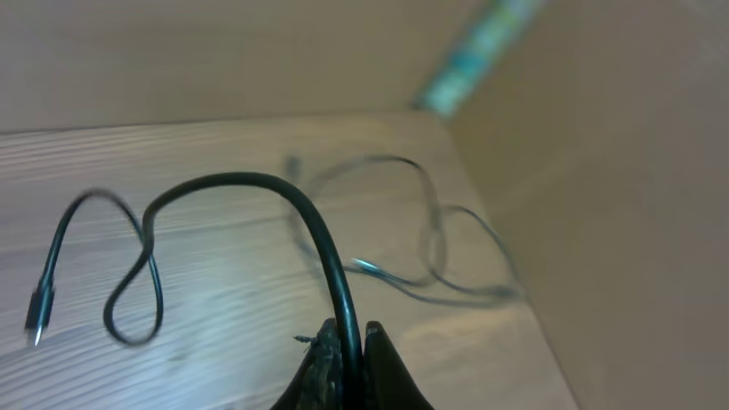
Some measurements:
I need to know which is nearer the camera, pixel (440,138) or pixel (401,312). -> pixel (401,312)
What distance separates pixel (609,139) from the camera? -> 46.0 cm
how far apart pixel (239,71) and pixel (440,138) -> 37.3 cm
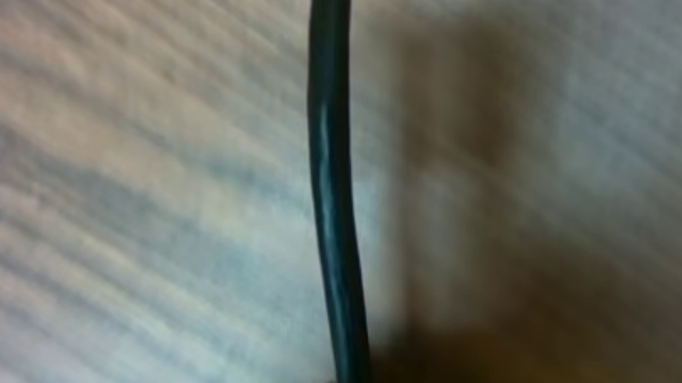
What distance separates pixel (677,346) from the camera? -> 8.7 cm
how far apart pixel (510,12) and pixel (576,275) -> 4.5 cm
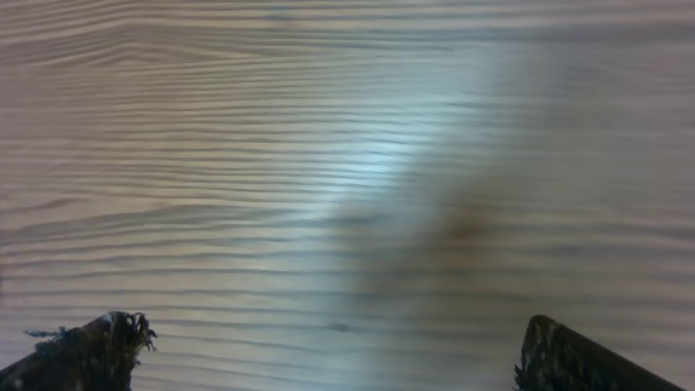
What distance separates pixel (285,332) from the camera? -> 20.9 cm
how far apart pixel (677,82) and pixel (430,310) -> 14.5 cm
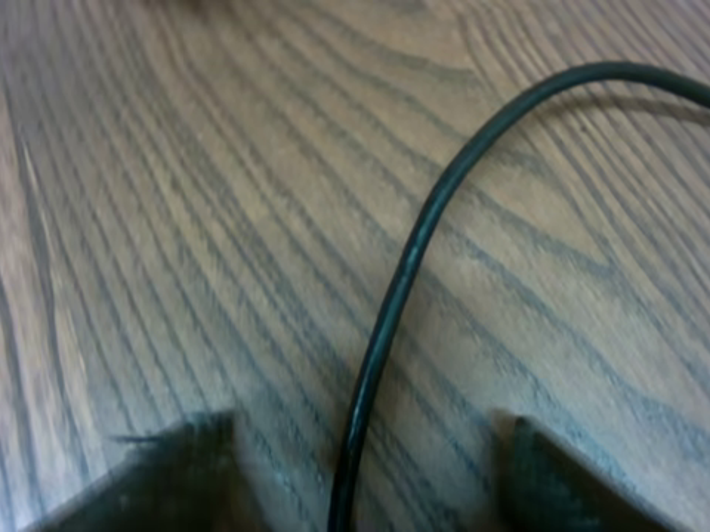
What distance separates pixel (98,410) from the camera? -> 10.7 cm
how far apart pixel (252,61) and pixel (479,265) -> 8.7 cm
